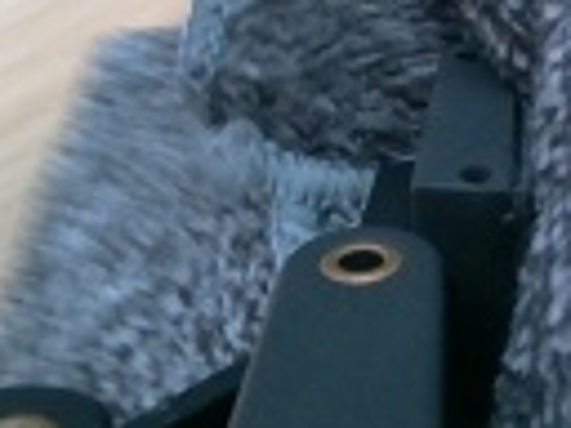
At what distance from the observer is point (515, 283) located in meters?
0.08

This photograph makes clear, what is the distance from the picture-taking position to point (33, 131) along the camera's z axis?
0.860ft

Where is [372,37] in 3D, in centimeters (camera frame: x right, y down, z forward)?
(1.2, -2.4, 13.0)

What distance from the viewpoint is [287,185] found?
141 mm

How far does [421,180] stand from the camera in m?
0.08

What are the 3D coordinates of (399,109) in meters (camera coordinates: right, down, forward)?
(0.015, -0.014, 0.131)

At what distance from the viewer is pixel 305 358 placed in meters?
0.07

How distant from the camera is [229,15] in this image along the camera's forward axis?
14.3cm

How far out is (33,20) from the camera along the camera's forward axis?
28.5cm

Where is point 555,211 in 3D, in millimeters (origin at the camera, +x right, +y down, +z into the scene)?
(20, 0, 72)

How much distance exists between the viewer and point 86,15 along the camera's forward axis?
0.939 ft

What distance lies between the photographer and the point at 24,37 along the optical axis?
28.1 cm
